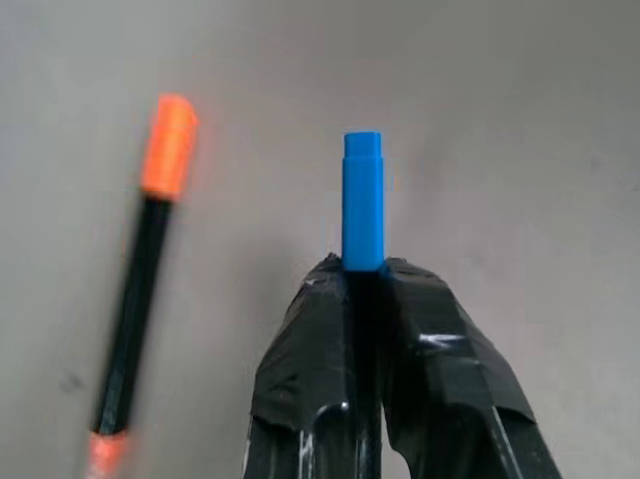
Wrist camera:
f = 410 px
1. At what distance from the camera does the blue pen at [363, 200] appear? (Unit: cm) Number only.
8.8
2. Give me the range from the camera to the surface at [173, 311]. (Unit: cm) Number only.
12.9
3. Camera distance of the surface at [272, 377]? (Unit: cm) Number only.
6.2
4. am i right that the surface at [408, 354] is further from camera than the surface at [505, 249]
Nope
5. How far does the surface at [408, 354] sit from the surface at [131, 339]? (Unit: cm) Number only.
9.8
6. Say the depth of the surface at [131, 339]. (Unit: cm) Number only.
12.8
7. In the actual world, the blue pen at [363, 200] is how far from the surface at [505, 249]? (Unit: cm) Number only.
4.8
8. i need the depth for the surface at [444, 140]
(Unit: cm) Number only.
11.5
